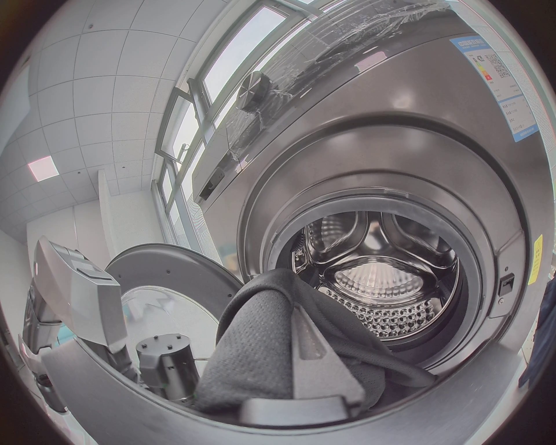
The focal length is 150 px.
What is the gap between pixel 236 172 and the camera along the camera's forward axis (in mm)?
229

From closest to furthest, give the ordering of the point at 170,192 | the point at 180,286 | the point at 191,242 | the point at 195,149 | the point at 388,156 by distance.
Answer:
the point at 388,156 → the point at 180,286 → the point at 195,149 → the point at 191,242 → the point at 170,192

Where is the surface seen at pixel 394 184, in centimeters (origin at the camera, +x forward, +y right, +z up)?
(11.5, 10.6, 3.5)

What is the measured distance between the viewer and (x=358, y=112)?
109 mm

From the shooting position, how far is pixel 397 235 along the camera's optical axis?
1.100ft

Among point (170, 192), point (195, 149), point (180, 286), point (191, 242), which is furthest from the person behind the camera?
point (170, 192)

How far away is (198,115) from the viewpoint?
1354 mm

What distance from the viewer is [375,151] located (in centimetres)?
11.7

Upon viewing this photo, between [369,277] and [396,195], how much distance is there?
405 millimetres

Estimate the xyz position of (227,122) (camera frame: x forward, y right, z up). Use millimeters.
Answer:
(219, -86, 169)

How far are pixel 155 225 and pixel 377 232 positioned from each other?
12.628 ft

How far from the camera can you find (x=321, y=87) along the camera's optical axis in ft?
0.382

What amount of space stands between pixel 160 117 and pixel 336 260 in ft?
9.489

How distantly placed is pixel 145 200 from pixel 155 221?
1.939 ft

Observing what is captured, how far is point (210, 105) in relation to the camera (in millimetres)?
1374

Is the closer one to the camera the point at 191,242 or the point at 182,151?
the point at 182,151

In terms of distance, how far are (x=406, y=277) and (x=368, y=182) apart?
1.344 feet

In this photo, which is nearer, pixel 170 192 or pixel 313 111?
pixel 313 111

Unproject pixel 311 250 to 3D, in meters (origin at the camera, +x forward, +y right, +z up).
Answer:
(0.540, 0.121, -0.103)

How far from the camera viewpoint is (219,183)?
269mm

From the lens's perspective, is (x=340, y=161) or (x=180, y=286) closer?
(x=340, y=161)

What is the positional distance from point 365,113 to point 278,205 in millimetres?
150

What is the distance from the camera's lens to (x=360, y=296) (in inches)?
17.03
